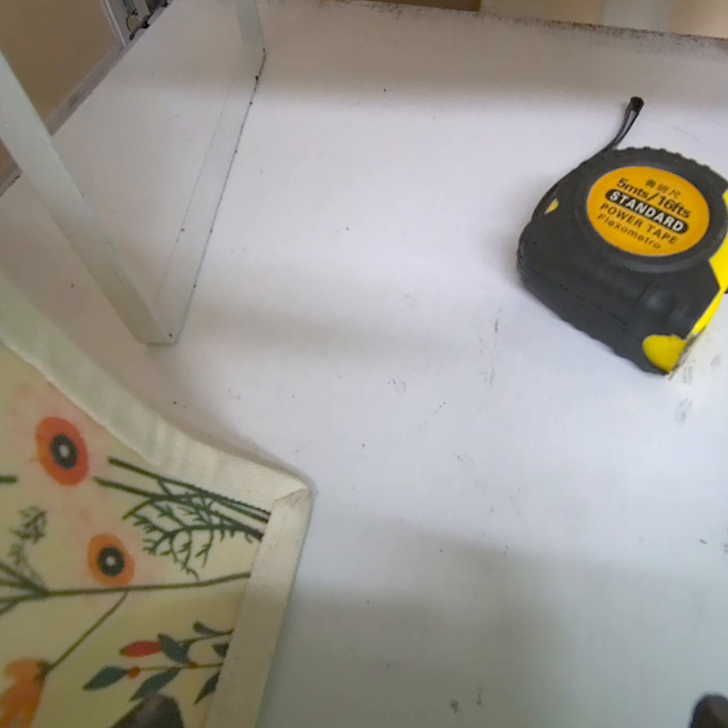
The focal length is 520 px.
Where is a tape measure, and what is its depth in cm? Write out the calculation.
Position in the image: (637, 245)
Opposite edges: (572, 324), (707, 167)
Span in pixels = sqrt((707 - 572)^2 + (324 - 167)^2) = 207 px
Real span: about 7.1 cm
Depth = focal length * real span / span in pixels = 520 * 7.1 / 207 = 17.8 cm
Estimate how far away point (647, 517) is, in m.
0.160
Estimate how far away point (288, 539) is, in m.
0.152
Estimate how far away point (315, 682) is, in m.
0.136
